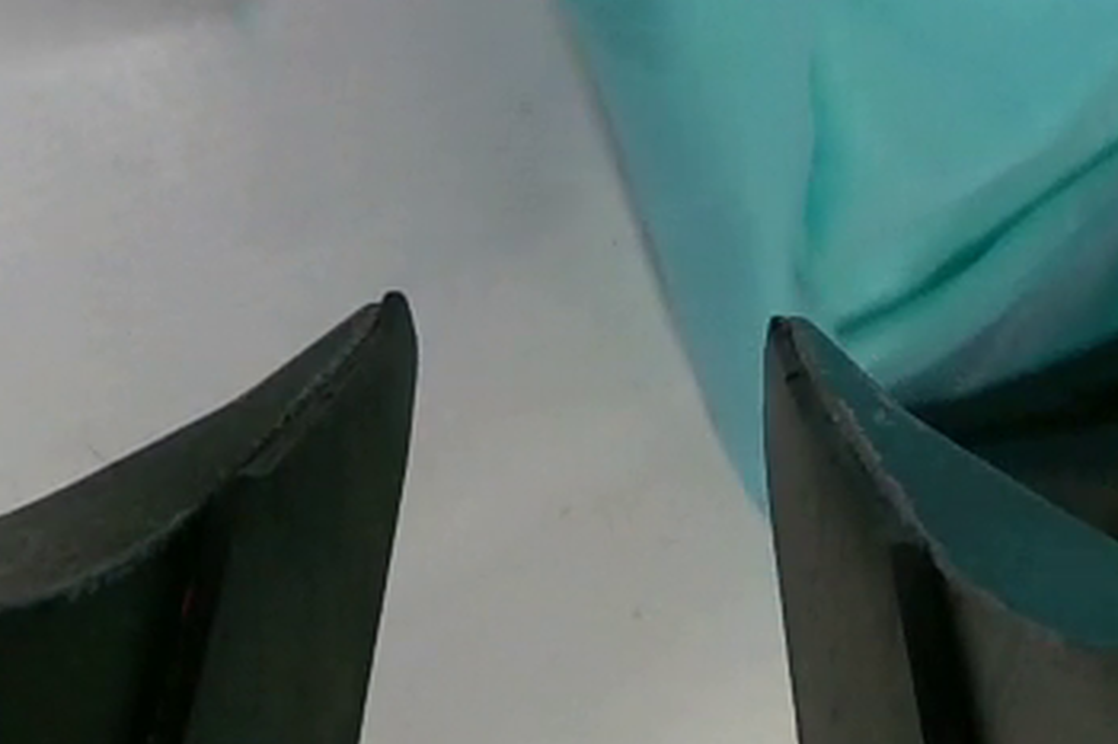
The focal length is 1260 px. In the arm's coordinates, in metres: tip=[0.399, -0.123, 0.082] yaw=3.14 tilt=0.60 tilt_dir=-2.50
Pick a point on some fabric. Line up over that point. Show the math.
Fabric: at (995, 14)
Where the gripper would land: (399, 106)
Gap right in the image ≈ 0.123 m
Gap up in the image ≈ -0.006 m, after correcting for the viewing angle (in raw pixels, the point is above the landing spot)
Image right, in the arm's axes = (cos(yaw), sin(yaw)) = (cos(3.14), sin(3.14)) = (-1.000, 0.002)
Image up, in the arm's axes = (-sin(yaw), cos(yaw)) = (-0.002, -1.000)
Move = gap right × image right + gap up × image up = 0.123 × (-1.000, 0.002) + (-0.006) × (-0.002, -1.000) = (-0.123, 0.006) m
Goal = tip + move = (0.399, -0.123) + (-0.123, 0.006) = (0.276, -0.117) m
Distance to move = √((-0.123)² + 0.006²) = 0.123 m
Lined up before moving (within 0.02 m)? 0.123 ≥ 0.02, so no
